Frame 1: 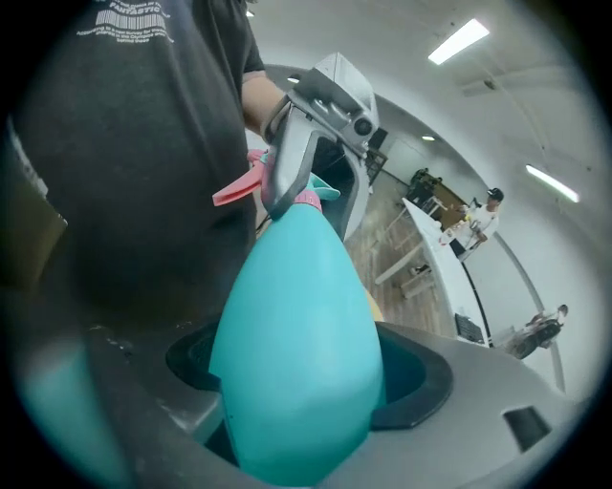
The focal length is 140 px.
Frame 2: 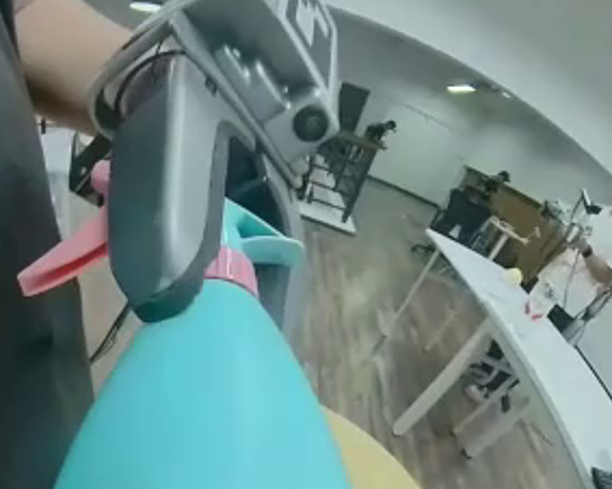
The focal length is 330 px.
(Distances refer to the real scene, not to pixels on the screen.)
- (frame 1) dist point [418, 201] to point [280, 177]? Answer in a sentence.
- The distance separating point [418, 201] and point [280, 177] is roughly 4.92 m.
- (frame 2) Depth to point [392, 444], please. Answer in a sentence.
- The camera sees point [392, 444] at a depth of 1.54 m.
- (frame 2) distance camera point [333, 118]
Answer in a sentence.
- Looking through the camera, point [333, 118] is about 0.18 m away.
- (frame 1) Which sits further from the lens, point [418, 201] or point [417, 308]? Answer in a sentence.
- Between point [417, 308] and point [418, 201], the one lying at greater depth is point [418, 201].
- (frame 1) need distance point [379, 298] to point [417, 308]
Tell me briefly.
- Straight-line distance, point [379, 298] to point [417, 308]: 0.72 m.
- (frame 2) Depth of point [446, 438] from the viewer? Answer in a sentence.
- Point [446, 438] sits 1.74 m from the camera.
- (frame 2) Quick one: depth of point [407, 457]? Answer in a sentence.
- The camera depth at point [407, 457] is 1.50 m.
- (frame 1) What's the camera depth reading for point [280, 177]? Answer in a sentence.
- The camera is separated from point [280, 177] by 0.08 m.
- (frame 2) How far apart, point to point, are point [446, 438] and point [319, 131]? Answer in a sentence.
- In the real scene, point [446, 438] and point [319, 131] are separated by 2.13 m, point to point.
